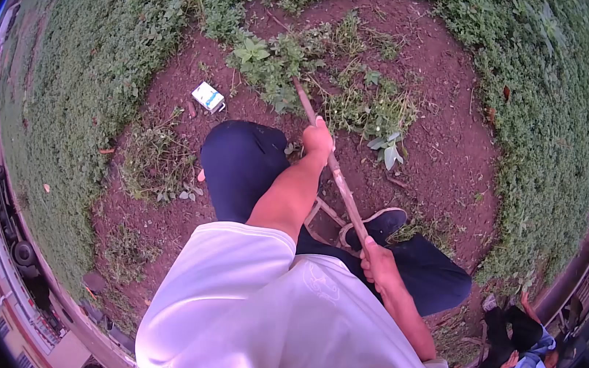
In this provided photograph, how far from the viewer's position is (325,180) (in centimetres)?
81.2

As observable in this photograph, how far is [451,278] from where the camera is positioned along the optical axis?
41.0 cm

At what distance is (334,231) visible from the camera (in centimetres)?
85.2

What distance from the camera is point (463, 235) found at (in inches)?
32.80

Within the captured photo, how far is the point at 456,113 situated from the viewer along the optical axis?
68.7 cm

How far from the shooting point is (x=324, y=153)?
518 mm

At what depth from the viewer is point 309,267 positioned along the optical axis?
0.276 metres

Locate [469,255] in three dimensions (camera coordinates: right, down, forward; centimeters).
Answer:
(92.9, 40.4, 88.4)

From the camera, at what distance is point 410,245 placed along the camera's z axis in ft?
1.951

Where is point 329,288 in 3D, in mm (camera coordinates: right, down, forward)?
(46, 142, 279)

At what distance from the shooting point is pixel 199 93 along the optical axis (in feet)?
2.344

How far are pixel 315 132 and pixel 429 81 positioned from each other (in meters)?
0.537

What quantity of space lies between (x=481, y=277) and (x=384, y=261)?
3.428 ft

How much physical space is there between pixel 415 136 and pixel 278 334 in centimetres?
76.5

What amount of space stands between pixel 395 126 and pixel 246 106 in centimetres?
52.9

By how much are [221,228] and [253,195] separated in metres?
0.116

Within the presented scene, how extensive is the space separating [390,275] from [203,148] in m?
0.429

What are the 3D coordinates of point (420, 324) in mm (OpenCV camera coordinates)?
(255, 298, 341)
